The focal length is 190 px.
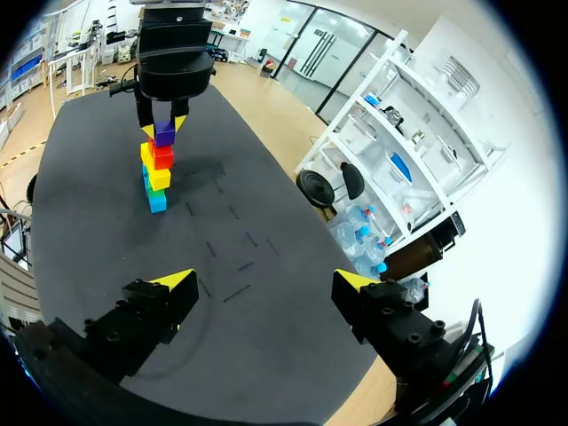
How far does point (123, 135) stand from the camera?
13.69 inches

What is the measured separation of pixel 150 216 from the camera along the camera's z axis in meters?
0.294

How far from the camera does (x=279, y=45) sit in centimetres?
282.2

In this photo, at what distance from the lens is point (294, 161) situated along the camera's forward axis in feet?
6.264

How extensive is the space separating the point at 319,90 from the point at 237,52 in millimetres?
1972

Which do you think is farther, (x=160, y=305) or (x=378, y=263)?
(x=378, y=263)

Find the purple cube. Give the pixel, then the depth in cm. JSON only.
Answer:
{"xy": [165, 134], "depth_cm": 23.1}

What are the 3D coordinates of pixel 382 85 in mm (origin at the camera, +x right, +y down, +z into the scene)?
(1025, -1123, 1237)

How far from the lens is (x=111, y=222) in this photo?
246mm

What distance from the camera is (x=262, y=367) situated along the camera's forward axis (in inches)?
9.08

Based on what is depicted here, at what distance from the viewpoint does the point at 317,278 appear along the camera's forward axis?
0.385m

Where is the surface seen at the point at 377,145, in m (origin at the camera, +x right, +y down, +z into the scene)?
(0.952, -0.550, 1.437)

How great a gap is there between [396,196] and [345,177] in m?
0.597

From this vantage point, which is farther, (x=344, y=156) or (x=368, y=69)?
(x=368, y=69)

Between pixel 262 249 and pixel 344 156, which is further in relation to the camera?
pixel 344 156

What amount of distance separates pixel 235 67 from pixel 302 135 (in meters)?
2.268

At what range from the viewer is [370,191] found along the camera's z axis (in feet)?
4.629

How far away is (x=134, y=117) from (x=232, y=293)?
53.9cm
